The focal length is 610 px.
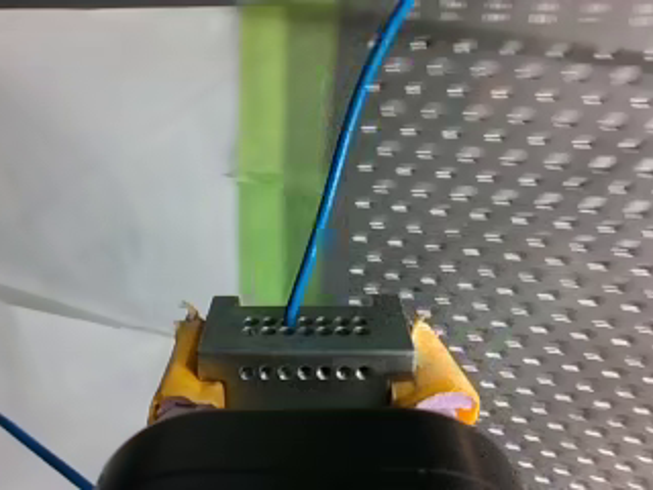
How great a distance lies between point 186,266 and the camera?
37.5 cm

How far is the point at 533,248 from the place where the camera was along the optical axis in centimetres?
31.7

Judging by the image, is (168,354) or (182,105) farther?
(168,354)

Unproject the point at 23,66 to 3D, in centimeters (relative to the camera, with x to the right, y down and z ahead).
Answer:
(-17.6, -10.4, 35.3)

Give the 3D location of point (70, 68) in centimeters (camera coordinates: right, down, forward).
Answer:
(-14.5, -10.0, 34.5)

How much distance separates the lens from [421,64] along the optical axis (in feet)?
0.976

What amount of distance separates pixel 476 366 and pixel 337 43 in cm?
19.1

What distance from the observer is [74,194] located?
0.378 metres

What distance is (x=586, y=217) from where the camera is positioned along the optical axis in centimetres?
30.6

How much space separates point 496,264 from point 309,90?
13.2 centimetres

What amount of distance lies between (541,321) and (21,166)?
32.3 centimetres

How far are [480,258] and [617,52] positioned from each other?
0.370 ft

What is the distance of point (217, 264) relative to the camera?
1.210 feet

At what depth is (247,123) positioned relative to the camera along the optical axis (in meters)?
0.330

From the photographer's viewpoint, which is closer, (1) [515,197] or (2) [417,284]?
(1) [515,197]

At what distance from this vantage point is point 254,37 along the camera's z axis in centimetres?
31.2

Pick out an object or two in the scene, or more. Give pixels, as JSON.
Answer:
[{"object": "blue cable", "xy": [333, 182]}, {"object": "grey metal connector", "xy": [305, 354]}]

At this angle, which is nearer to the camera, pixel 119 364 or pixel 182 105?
pixel 182 105
